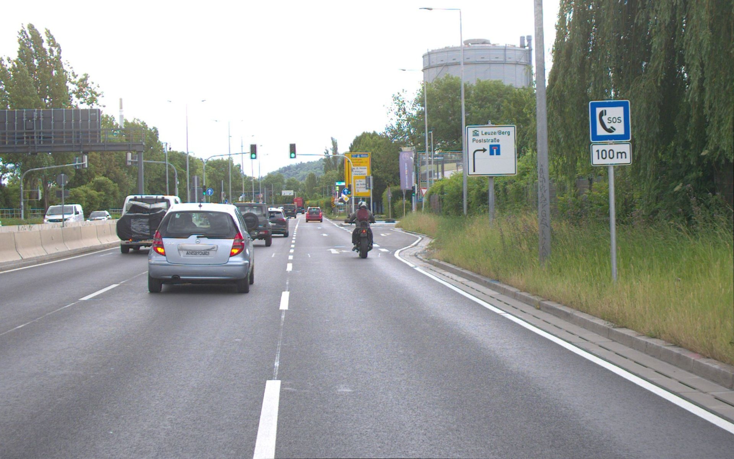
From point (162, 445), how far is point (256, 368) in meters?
4.13

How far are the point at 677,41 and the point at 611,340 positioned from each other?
1181 cm

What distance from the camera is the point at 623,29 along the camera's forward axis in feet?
85.2

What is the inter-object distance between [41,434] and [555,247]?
1509 centimetres

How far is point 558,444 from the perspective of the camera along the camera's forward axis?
8555 mm

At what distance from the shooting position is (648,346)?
542 inches

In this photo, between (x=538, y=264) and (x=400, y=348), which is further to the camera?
(x=538, y=264)

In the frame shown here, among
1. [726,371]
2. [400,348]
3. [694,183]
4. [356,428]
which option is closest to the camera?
[356,428]

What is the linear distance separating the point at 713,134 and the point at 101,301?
40.2 feet

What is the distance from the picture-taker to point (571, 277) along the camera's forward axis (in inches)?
872

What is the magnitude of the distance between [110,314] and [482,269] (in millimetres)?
11699

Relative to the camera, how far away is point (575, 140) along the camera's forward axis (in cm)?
2740

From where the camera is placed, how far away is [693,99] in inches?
1037

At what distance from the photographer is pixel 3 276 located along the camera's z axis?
27015 mm

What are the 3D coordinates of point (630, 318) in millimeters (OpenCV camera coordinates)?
(3172, 1115, 15640)

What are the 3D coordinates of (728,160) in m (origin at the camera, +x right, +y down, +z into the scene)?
(6.92, -1.21, 24.94)

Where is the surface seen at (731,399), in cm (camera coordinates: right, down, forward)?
(295, 140, 1054)

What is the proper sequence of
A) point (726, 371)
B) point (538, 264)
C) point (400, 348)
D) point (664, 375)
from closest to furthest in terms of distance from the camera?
point (726, 371)
point (664, 375)
point (400, 348)
point (538, 264)

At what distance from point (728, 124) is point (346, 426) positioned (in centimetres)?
1675

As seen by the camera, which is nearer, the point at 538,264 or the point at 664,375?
the point at 664,375

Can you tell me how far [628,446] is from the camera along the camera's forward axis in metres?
8.52

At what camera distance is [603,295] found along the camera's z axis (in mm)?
17184

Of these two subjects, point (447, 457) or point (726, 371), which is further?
point (726, 371)
